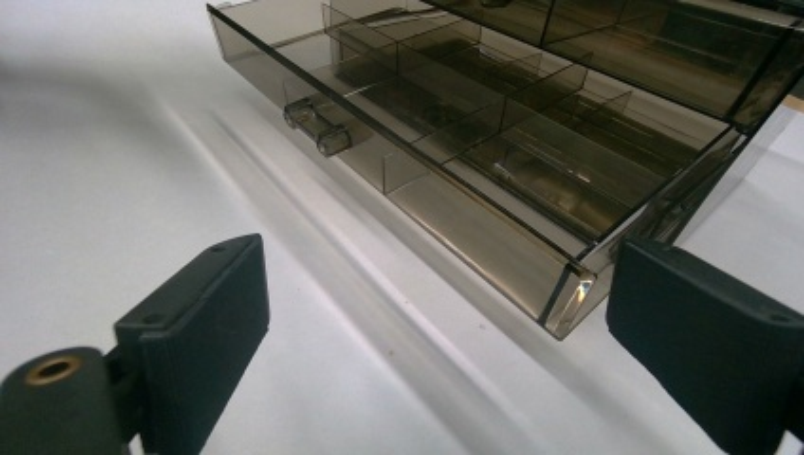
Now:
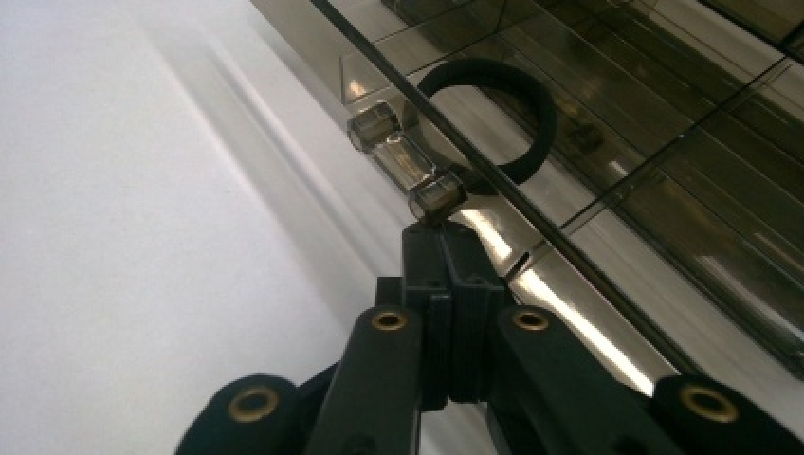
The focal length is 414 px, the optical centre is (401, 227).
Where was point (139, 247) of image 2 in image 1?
[152, 213]
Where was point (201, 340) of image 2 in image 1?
[189, 260]
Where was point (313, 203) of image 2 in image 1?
[274, 187]
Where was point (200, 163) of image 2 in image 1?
[197, 169]
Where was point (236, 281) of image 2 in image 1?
[216, 229]
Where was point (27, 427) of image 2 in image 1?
[70, 304]
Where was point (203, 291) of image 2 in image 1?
[193, 234]
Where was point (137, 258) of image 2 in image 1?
[150, 219]
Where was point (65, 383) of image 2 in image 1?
[96, 283]
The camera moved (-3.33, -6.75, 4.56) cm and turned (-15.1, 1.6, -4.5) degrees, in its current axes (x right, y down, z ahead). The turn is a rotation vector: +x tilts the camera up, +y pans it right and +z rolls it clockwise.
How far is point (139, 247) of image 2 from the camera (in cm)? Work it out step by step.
In image 1: (152, 213)
Lens distortion: small
Corrected for the turn = (152, 213) rotated by (15.1, -1.6, 4.5) degrees = (129, 77)
Disparity in y = 77 − 247 = -170 px
Pixels from centre = 77 − 227 = -150 px
Depth = (focal length × move down − pixels from centre × move ahead) / disparity = (414 × (-6.75) − (-150) × 4.56) / (-170) = (-2794.5 − (-684)) / (-170) = -2110.5 / (-170) = 12.4 cm
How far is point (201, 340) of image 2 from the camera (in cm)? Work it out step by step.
In image 1: (189, 260)
Lens distortion: small
Corrected for the turn = (189, 260) rotated by (15.1, -1.6, 4.5) degrees = (172, 132)
Disparity in y = 132 − 340 = -208 px
Pixels from centre = 132 − 227 = -95 px
Depth = (focal length × move down − pixels from centre × move ahead) / disparity = (414 × (-6.75) − (-95) × 4.56) / (-208) = (-2794.5 − (-433.2)) / (-208) = -2361.3 / (-208) = 11.4 cm
